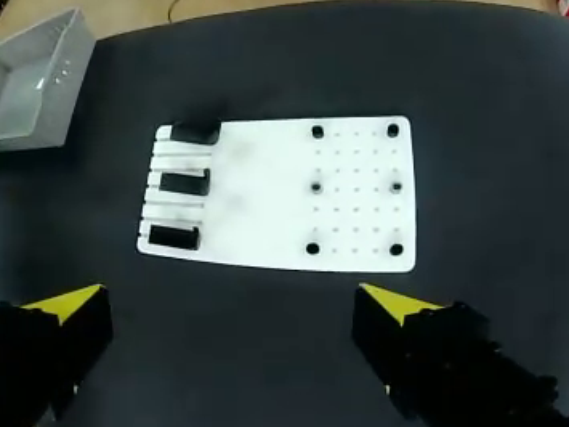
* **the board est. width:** 15.9 cm.
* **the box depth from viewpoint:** 58.6 cm.
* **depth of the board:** 34.1 cm.
